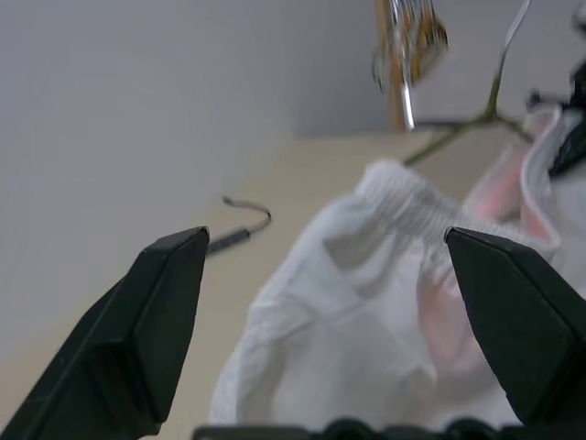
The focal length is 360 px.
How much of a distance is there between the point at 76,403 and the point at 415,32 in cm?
83.3

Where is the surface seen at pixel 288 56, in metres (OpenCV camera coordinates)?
(-0.016, -0.432, 0.934)

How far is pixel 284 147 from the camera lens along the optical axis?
94.4cm

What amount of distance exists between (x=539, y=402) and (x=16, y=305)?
0.607 m

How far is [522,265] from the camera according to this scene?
7.5 centimetres

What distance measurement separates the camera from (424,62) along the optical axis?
2.361ft

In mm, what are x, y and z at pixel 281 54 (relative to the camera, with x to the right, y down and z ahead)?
(-34, -425, 910)

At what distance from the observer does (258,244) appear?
58.9cm

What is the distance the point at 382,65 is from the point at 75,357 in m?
0.769

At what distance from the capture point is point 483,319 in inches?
3.42

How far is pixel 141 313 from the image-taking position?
6.4cm

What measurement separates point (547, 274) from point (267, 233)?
546 millimetres

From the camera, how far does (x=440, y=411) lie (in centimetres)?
22.2

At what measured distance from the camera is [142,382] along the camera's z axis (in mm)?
65

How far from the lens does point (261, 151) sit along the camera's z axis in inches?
34.47

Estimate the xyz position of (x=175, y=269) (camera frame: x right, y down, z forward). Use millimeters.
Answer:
(-26, 10, 78)

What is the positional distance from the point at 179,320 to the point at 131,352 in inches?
0.73
